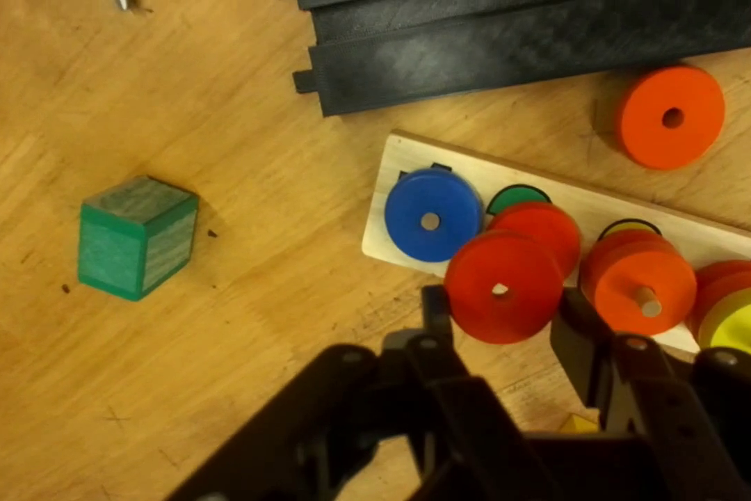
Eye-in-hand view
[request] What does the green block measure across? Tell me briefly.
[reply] The green block: about 4.5 centimetres.
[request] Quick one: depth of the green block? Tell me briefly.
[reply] Approximately 20.0 centimetres.
